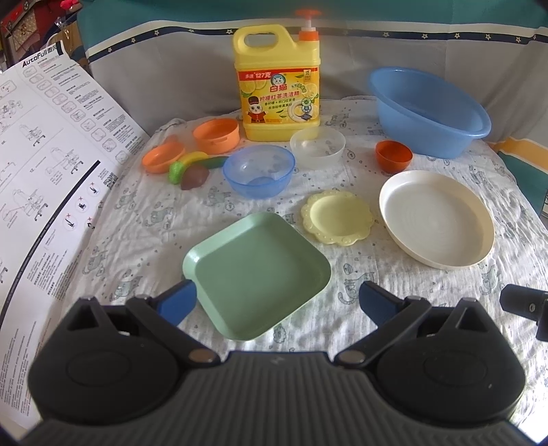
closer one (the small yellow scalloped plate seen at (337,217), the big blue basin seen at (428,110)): small yellow scalloped plate
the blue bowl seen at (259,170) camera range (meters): 0.412
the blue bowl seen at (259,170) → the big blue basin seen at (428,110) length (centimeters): 45.0
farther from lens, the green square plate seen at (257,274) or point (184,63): point (184,63)
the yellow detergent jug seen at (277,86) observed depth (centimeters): 39.6
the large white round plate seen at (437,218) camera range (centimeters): 32.0
